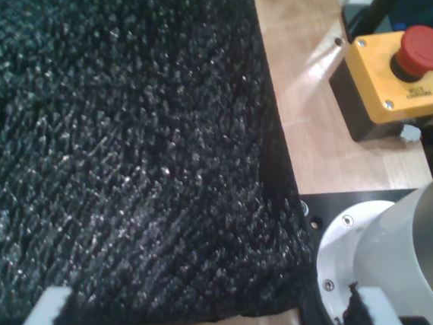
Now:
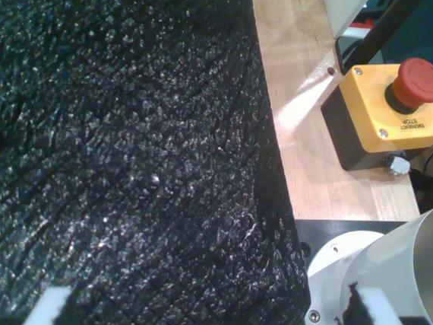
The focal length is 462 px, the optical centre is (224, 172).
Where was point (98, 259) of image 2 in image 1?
[118, 248]
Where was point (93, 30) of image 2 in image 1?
[98, 30]
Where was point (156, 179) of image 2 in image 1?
[166, 171]
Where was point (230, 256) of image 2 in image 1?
[238, 238]
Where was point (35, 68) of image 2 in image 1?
[47, 74]
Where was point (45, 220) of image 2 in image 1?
[69, 216]
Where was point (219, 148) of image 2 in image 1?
[224, 136]
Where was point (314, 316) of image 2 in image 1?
[328, 285]
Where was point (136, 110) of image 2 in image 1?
[144, 106]
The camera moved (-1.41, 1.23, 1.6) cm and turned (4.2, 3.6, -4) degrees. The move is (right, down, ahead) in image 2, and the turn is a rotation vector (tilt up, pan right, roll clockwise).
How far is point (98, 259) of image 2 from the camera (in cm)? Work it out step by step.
Same point in image 1: (118, 248)
Lens distortion: small
Without the rotation = (118, 248) rotated by (-4.2, -3.6, 4) degrees = (79, 276)
Shift in x = 79 - 98 = -19 px
Pixels from centre = 79 - 224 = -145 px
Depth = (focal length · move right - pixels from centre · move ahead) / shift = (462 · (-1.41) - (-145) · 1.6) / (-19) = (-651.42 - (-232)) / (-19) = -419.42 / (-19) = 22.1 cm
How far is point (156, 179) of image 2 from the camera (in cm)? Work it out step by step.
Same point in image 1: (166, 171)
Lens distortion: small
Without the rotation = (166, 171) rotated by (-4.2, -3.6, 4) degrees = (135, 200)
Shift in x = 135 - 156 = -21 px
Pixels from centre = 135 - 224 = -89 px
Depth = (focal length · move right - pixels from centre · move ahead) / shift = (462 · (-1.41) - (-89) · 1.6) / (-21) = (-651.42 - (-142.4)) / (-21) = -509.02 / (-21) = 24.2 cm
